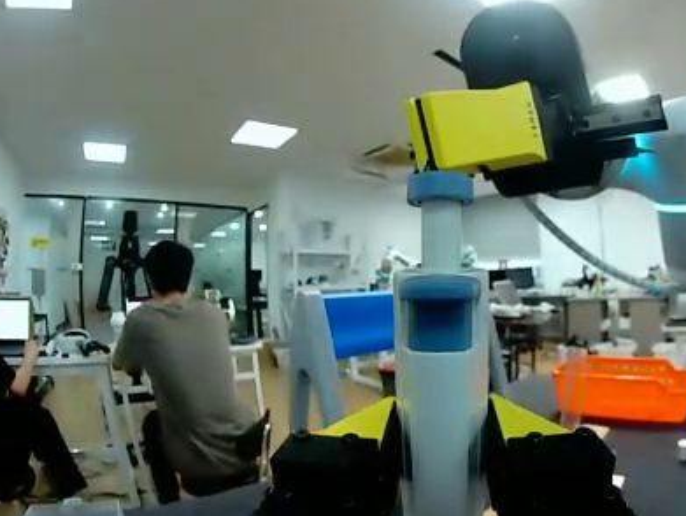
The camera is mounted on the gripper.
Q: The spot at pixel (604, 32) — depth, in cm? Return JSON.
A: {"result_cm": 169.1}
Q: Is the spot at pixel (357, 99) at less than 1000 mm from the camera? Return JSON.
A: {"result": false}
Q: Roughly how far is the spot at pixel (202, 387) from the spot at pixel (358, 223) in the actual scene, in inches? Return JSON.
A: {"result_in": 178.5}
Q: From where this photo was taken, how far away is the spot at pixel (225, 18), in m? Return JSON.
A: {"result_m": 1.957}
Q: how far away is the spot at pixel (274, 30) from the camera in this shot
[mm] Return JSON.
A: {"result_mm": 2134}
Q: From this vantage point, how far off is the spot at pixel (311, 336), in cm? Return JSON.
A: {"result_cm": 35.7}
